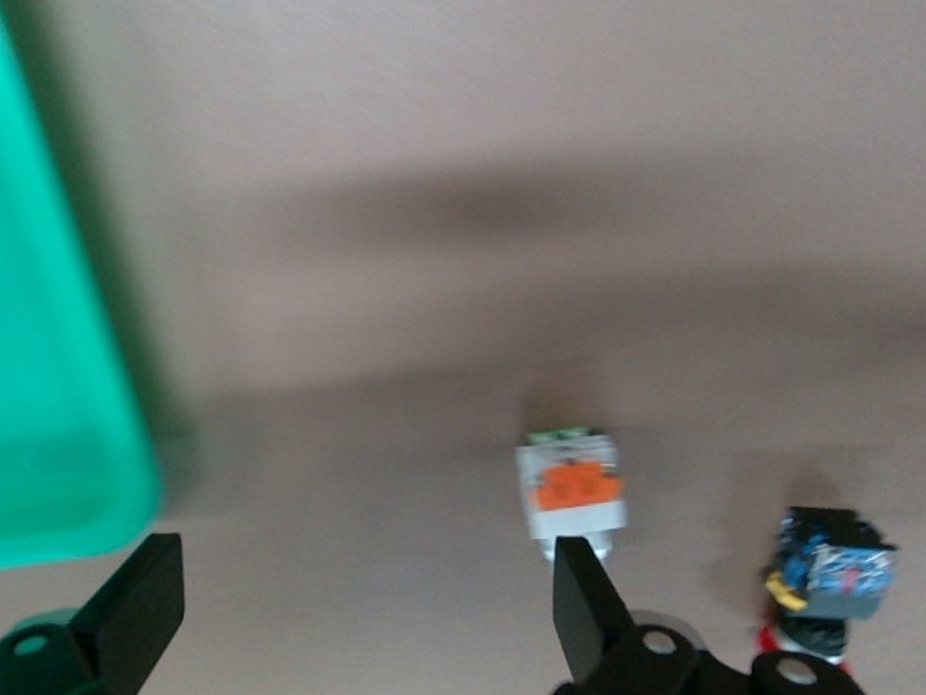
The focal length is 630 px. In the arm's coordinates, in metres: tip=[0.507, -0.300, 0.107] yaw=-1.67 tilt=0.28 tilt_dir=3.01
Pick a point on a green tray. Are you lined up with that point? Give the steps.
Green tray: pixel (20, 463)
Going straight down, the gripper lands at: (387, 355)
Error right in the image ≈ -0.171 m
Error up in the image ≈ -0.048 m
Image right, in the arm's axes = (cos(yaw), sin(yaw)) = (cos(-1.67), sin(-1.67)) = (-0.099, -0.995)
Image up, in the arm's axes = (-sin(yaw), cos(yaw)) = (0.995, -0.099)
Move = error right × image right + error up × image up = -0.171 × (-0.099, -0.995) + (-0.048) × (0.995, -0.099) = (-0.031, 0.175) m
Target = tip + move = (0.507, -0.300) + (-0.031, 0.175) = (0.476, -0.125) m
Length of the move = √((-0.031)² + 0.175²) = 0.178 m
Lined up (within 0.02 m)? 0.178 ≥ 0.02, so no
